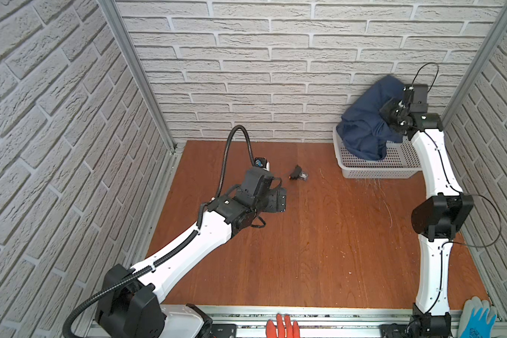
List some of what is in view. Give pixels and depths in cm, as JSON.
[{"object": "small black clip object", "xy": [297, 174], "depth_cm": 112.3}]
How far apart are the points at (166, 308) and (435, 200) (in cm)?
59.6
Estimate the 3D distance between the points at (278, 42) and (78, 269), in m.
0.895
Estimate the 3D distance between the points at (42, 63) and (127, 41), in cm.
35.0
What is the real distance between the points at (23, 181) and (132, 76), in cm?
54.9
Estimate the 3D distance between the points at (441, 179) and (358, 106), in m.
0.542
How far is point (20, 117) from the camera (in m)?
0.547
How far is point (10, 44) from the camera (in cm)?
52.9
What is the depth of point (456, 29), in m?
0.893
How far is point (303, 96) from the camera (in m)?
1.089
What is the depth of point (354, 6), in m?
0.837
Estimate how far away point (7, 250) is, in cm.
53.0
